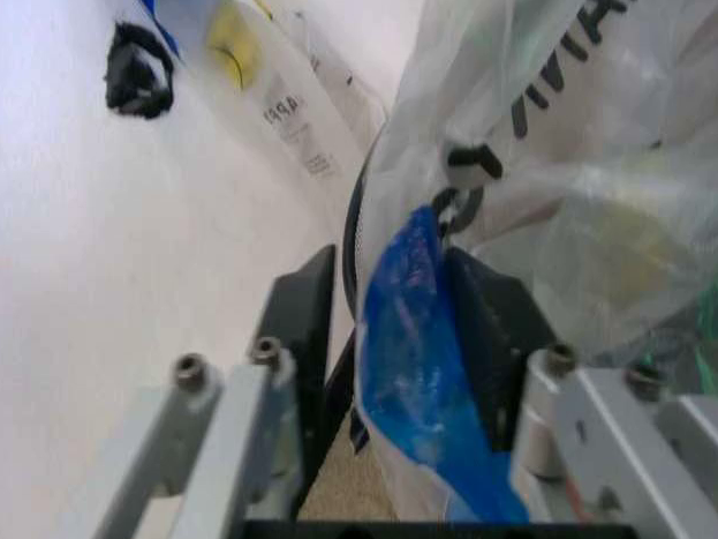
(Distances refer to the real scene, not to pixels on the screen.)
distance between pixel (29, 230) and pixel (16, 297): 4.4 cm
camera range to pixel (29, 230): 31.4 cm
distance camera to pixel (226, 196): 40.8 cm
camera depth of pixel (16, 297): 31.4 cm
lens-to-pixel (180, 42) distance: 36.3 cm
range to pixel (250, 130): 41.5 cm
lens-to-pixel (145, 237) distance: 36.6 cm
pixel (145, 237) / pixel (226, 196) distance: 8.5 cm
